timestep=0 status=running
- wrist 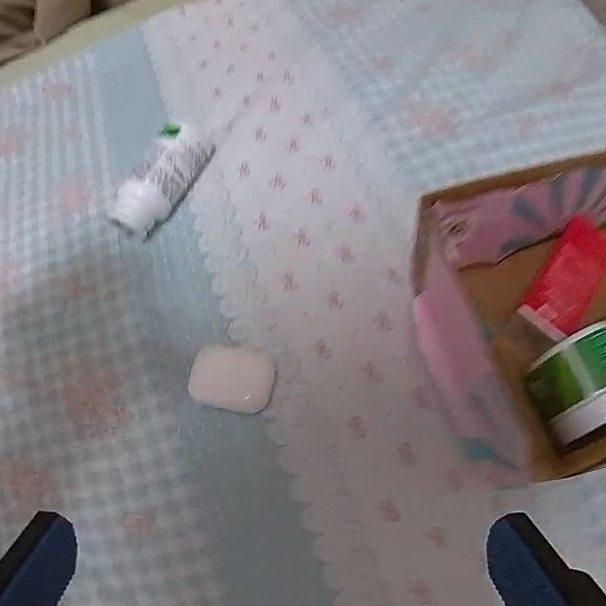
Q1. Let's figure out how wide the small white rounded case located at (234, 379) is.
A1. 5.7 centimeters

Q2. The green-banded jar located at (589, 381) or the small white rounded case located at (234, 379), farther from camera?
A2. the small white rounded case

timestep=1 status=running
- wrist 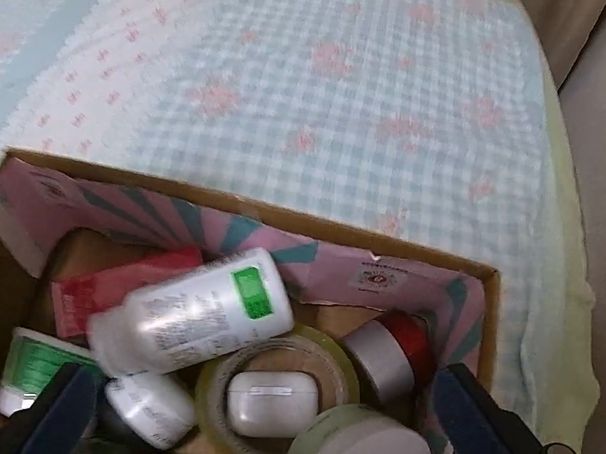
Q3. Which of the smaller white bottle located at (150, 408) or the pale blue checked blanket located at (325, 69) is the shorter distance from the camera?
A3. the smaller white bottle

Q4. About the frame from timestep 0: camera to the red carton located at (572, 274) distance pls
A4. 27.4 centimeters

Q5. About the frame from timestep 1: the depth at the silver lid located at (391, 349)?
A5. 20.6 centimeters

